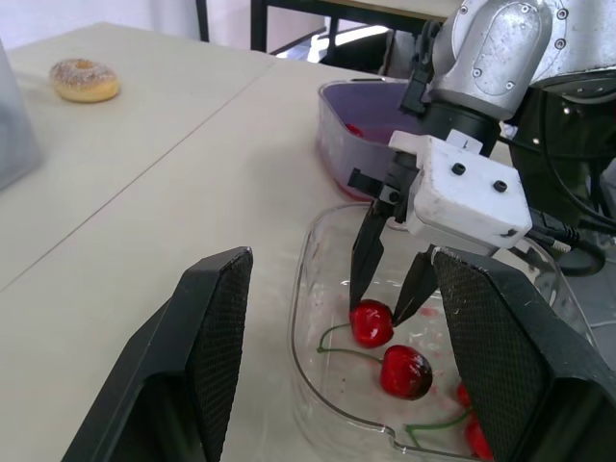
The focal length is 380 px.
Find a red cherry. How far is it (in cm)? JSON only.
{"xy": [371, 318], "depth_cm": 24.9}
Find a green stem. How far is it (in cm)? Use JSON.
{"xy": [321, 348], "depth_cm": 25.4}
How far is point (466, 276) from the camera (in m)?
0.085
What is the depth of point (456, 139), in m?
0.209
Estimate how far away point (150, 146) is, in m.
0.430
